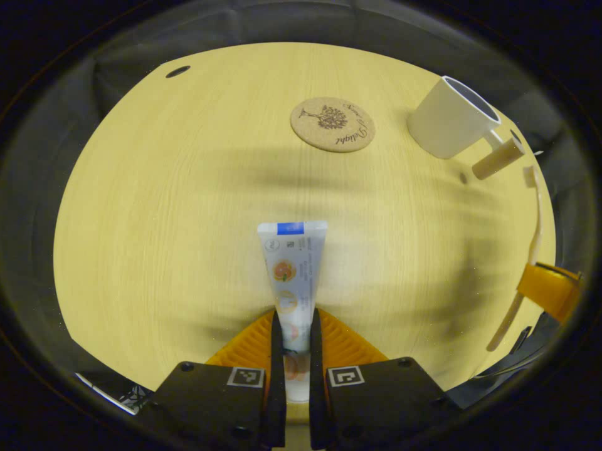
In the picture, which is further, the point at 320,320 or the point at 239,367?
the point at 320,320

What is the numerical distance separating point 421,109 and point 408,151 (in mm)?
63

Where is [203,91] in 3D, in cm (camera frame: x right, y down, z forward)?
(-13.5, -22.2, 20.1)

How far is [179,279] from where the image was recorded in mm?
148

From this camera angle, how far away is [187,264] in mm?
152

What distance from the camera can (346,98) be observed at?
203 millimetres

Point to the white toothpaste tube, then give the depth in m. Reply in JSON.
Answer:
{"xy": [292, 275], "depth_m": 0.107}

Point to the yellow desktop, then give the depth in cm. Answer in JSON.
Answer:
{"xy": [170, 220], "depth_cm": 16.0}

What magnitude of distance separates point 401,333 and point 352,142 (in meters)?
0.218

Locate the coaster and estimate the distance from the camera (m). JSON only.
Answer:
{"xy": [332, 124], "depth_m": 0.186}

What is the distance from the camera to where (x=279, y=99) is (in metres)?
0.197

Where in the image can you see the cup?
(455, 119)

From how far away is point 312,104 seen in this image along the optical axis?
19.5 cm

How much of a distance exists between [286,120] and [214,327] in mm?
242

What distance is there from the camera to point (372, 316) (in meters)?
0.150

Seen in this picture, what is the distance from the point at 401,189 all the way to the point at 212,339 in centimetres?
23.9

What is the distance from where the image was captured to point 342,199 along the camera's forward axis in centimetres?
17.2

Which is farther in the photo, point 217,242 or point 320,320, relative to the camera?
point 217,242

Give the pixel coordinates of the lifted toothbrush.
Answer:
(534, 249)

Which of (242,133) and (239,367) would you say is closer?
(239,367)

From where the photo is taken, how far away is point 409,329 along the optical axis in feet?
0.486

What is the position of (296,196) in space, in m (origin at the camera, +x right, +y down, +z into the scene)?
(-0.004, -0.028, 0.170)
